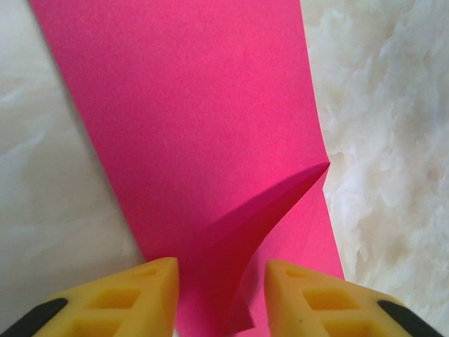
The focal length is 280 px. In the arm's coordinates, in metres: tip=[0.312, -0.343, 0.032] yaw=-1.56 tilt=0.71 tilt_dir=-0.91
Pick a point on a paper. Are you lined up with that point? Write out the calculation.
Paper: at (192, 90)
Spot straight below the gripper: (203, 260)
Error right in the image ≈ -0.005 m
Error up in the image ≈ 0.062 m
Image right, in the arm's axes = (cos(yaw), sin(yaw)) = (cos(-1.56), sin(-1.56)) = (0.011, -1.000)
Image up, in the arm's axes = (-sin(yaw), cos(yaw)) = (1.000, 0.011)
Move = error right · image right + error up · image up = -0.005 · (0.011, -1.000) + 0.062 · (1.000, 0.011) = (0.062, 0.006) m
Goal = tip + move = (0.312, -0.343) + (0.062, 0.006) = (0.374, -0.337) m
Distance to move = √(0.062² + 0.006²) = 0.062 m
Lined up (within 0.02 m)? 0.062 ≥ 0.02, so no
